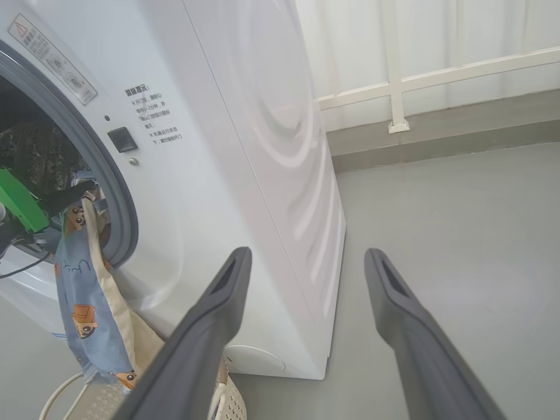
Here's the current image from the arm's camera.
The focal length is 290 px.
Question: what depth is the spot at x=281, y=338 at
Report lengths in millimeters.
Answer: 406 millimeters

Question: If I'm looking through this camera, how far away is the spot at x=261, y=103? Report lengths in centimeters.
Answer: 36 centimeters

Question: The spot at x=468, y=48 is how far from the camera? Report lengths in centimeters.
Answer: 95 centimeters

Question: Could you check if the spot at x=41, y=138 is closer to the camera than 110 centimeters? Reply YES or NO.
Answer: YES

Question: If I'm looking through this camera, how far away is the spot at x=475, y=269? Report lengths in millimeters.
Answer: 567 millimeters

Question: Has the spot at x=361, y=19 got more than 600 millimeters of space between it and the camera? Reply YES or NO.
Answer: YES

